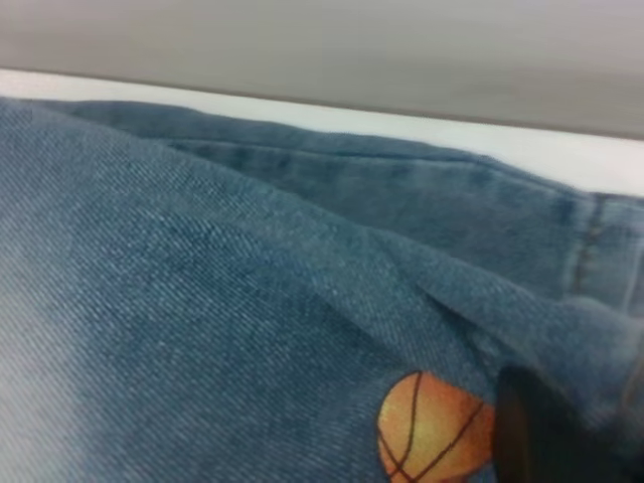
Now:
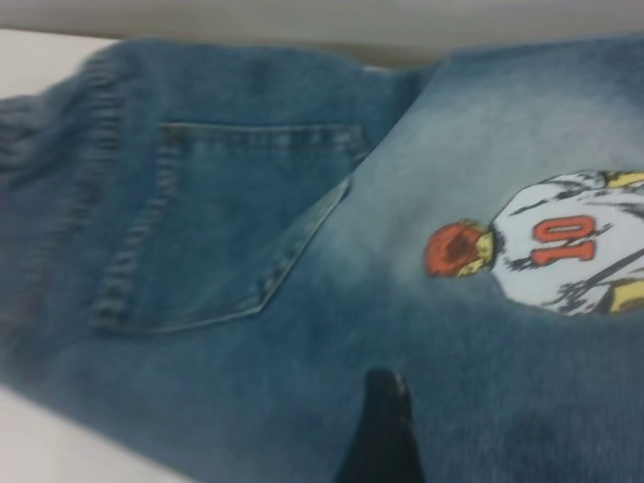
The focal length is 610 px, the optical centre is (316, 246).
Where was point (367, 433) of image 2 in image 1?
on the gripper
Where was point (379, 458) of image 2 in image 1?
on the gripper
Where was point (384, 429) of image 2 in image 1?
on the gripper
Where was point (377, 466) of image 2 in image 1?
on the gripper
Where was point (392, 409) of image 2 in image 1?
on the gripper
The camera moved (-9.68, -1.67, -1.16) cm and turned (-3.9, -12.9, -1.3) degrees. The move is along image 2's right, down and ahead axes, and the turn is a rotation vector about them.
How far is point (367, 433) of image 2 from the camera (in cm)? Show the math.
In image 1: it moves with the camera, so can't triangulate
Depth by eye: about 9.8 cm
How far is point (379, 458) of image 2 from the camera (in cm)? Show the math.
In image 1: it moves with the camera, so can't triangulate
Depth by eye: about 9.1 cm
